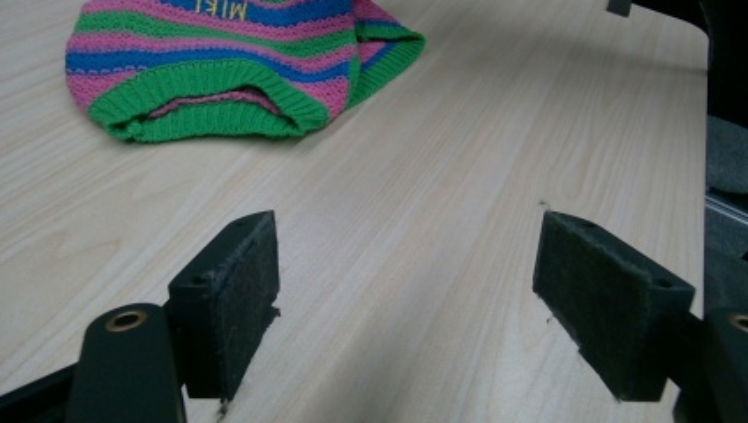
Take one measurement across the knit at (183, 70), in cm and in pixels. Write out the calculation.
True size ≈ 19.2 cm
Opposite edges: (66, 70), (401, 70)
Size in the image = 401 - 66 = 335 px
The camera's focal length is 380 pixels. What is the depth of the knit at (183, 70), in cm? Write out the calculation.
Distance from the camera = focal length · true size / size in the image = 380 · 19.2 / 335 = 21.8 cm
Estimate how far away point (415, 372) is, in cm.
14.4
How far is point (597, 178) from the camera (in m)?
0.22
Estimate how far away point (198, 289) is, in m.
0.07
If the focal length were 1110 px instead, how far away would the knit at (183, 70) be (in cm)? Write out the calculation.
Distance from the camera = focal length · true size / size in the image = 1110 · 19.2 / 335 = 63.6 cm
